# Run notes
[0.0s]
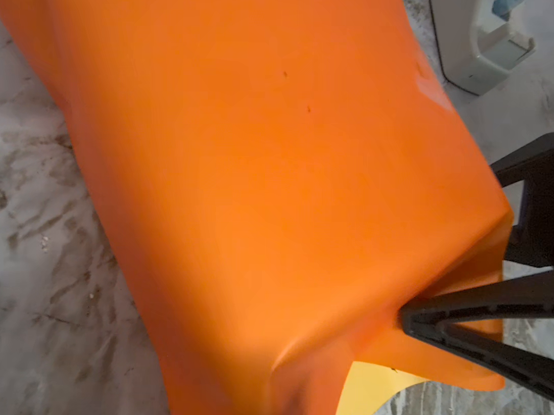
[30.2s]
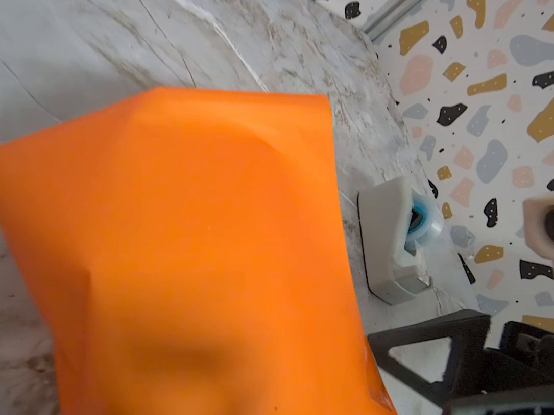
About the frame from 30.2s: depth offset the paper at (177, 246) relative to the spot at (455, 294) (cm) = -40.2
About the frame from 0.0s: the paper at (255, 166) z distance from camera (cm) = 9.8
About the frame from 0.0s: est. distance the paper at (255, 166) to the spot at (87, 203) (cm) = 8.8
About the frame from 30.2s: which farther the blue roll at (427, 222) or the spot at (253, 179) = blue roll at (427, 222)
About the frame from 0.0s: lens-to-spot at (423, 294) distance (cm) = 14.6
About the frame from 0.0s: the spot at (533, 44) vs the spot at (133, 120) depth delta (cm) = 23.0
